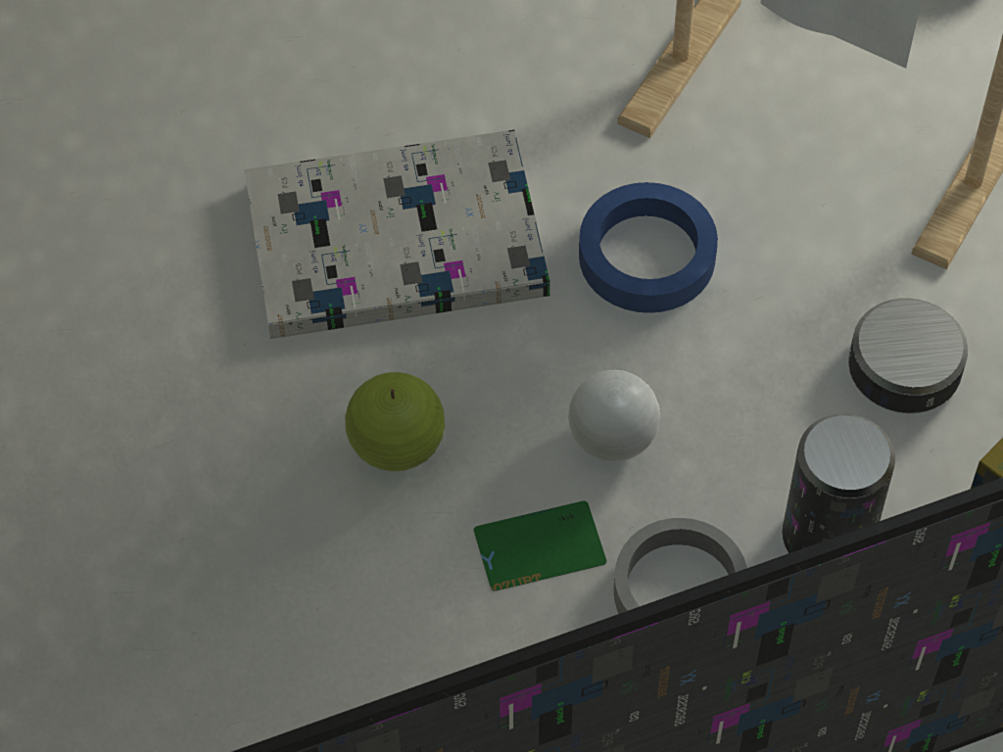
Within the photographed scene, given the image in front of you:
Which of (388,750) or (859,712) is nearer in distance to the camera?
(388,750)

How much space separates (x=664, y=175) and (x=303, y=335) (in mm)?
317

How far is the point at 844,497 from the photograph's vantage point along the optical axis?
1.606 meters

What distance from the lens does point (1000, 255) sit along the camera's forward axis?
1.853m

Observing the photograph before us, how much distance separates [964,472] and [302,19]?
26.17 inches

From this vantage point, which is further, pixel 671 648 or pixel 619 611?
pixel 619 611

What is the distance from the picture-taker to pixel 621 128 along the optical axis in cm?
192.0

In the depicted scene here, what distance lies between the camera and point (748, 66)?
195.4 centimetres

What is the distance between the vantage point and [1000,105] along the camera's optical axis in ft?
5.853

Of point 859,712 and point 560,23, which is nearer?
point 859,712

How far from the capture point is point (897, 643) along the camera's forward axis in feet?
4.449

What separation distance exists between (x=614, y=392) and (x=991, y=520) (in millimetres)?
489

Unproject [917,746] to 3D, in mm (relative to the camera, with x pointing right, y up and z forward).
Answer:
(264, -235, 1518)

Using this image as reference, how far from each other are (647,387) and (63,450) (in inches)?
17.06

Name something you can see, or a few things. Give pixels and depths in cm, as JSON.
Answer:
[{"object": "can", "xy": [907, 355], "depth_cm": 176.3}]

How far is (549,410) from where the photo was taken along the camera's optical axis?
5.843 ft

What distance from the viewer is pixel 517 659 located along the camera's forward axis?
118.7 centimetres

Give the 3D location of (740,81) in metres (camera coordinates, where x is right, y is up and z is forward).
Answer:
(0.195, 0.239, 1.945)
